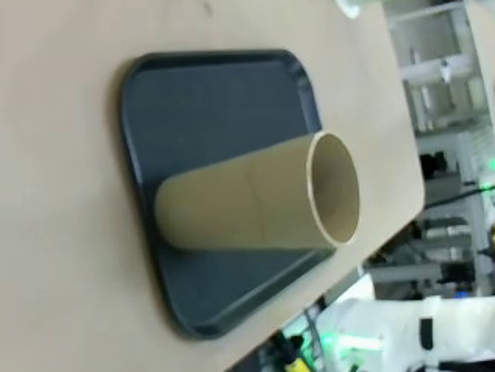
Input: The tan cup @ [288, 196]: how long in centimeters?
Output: About 16.7 centimetres.
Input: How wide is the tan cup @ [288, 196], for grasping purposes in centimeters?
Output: About 7.3 centimetres.
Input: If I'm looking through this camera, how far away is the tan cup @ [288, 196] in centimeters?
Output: About 38.5 centimetres.
